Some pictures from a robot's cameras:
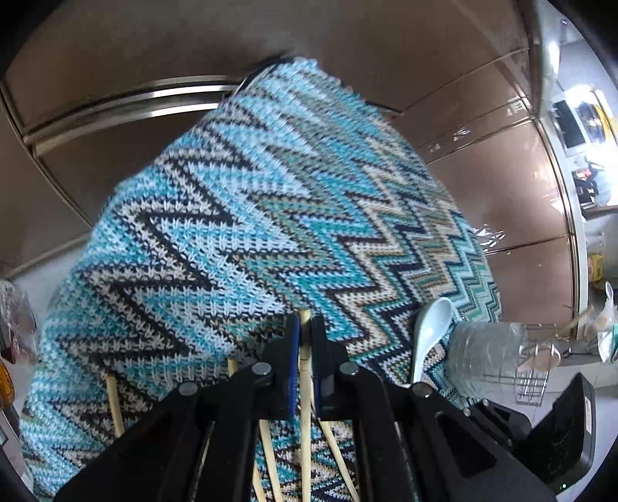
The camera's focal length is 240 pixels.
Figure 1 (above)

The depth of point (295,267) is 14.6 cm.
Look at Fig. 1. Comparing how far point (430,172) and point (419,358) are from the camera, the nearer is point (419,358).
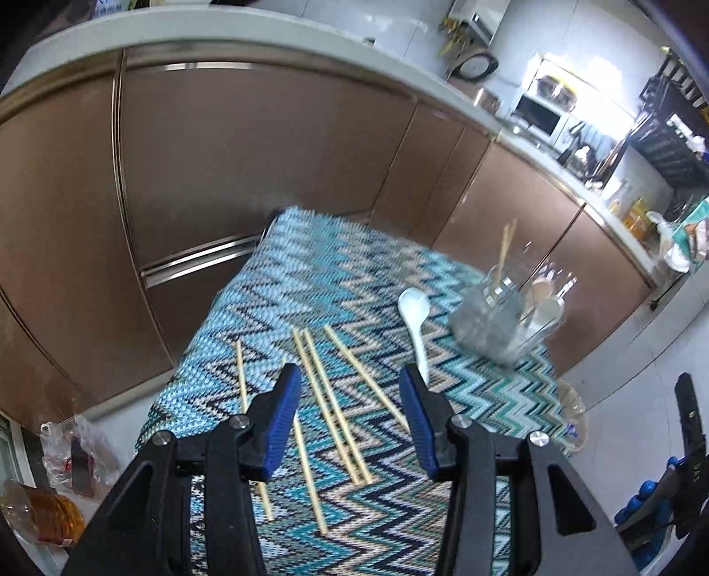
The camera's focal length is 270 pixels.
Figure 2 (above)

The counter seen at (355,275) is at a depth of 42.4 cm.
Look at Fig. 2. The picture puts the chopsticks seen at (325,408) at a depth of 26.8 cm.
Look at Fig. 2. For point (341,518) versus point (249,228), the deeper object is point (249,228).
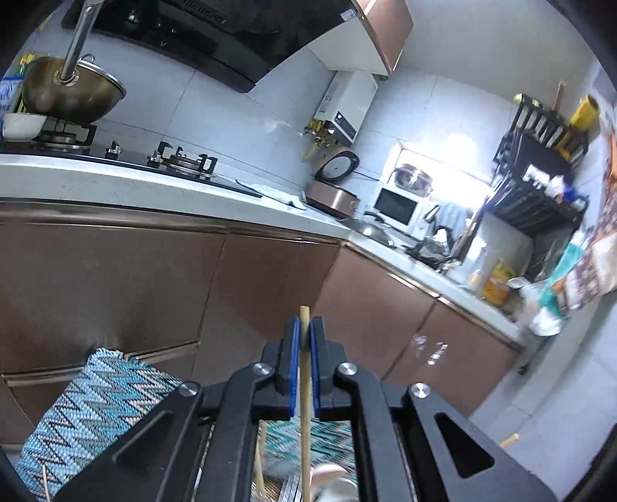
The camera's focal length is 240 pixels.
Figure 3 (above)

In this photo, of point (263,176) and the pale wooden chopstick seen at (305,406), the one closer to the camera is the pale wooden chopstick seen at (305,406).
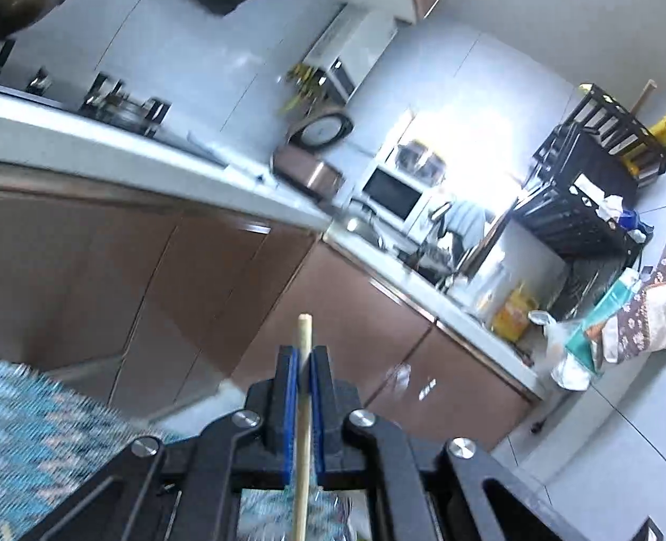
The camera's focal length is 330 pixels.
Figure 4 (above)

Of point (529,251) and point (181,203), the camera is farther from point (529,251).
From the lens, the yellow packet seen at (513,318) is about 127.4 cm away.
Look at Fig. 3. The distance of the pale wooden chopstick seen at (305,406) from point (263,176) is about 124.5 cm.
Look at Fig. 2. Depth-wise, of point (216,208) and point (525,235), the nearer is point (216,208).
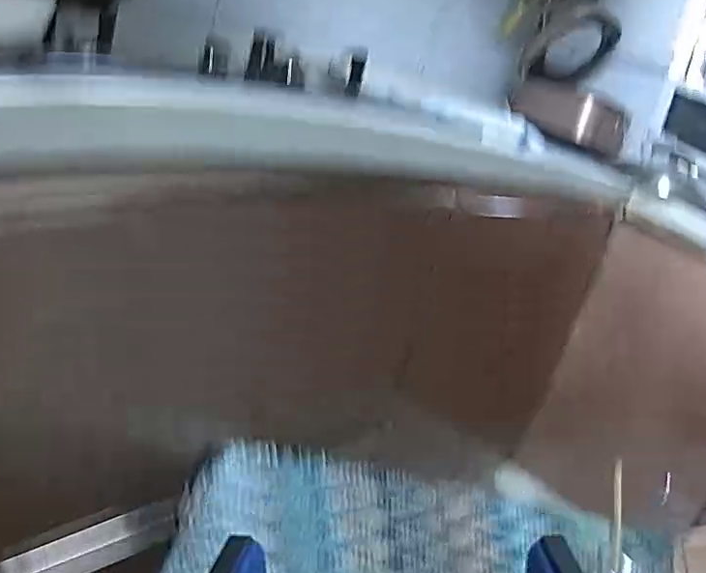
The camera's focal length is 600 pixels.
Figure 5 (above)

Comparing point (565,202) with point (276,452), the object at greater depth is point (565,202).
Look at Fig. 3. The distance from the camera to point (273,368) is 8.1 cm.
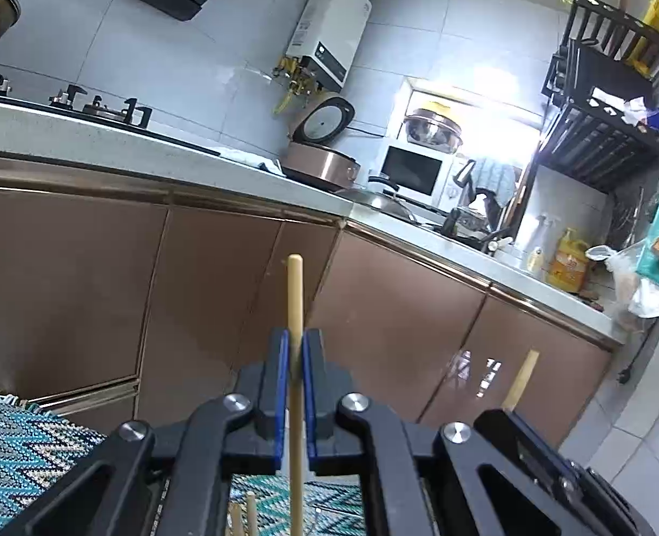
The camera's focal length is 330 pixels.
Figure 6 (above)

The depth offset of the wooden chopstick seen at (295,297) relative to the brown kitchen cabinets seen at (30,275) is -13.7 cm.
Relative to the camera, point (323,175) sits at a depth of 129.0 cm.
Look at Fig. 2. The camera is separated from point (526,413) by 33.7 cm.
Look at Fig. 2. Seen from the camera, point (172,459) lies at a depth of 5.8 cm.
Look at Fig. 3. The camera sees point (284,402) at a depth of 6.8 cm.
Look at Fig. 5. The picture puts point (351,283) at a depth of 61.4 cm.
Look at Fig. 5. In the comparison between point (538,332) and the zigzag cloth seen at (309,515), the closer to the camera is the zigzag cloth seen at (309,515).
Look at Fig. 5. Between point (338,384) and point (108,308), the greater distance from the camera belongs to point (338,384).
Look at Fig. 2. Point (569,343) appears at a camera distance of 89.8 cm.
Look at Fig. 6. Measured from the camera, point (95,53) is 57.5 cm away.
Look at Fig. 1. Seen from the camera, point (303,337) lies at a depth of 12.1 cm.
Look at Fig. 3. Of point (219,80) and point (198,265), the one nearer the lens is point (198,265).
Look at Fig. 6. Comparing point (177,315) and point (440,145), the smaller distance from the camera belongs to point (177,315).
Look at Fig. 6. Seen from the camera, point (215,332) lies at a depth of 63.5 cm.
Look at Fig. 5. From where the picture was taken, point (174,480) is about 54.3 cm away.
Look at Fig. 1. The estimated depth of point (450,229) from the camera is 26.0 cm.
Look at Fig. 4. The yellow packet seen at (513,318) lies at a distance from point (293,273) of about 98.1 cm.
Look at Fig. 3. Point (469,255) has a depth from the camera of 115.9 cm.
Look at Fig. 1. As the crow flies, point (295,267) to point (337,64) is 24.4 cm.
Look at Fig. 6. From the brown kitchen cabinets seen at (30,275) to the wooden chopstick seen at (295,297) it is 34.8 cm.
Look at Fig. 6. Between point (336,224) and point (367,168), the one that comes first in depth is point (336,224).
